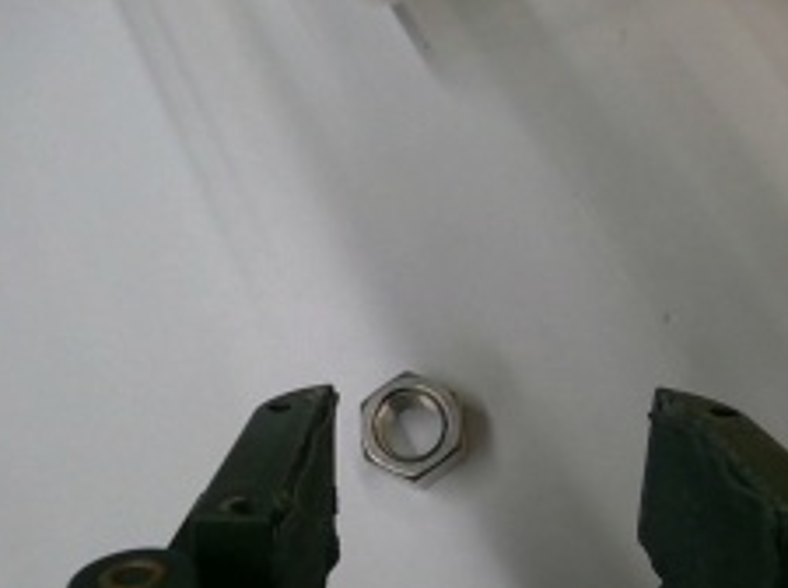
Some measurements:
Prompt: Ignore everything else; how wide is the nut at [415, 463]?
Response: Approximately 2.4 centimetres.

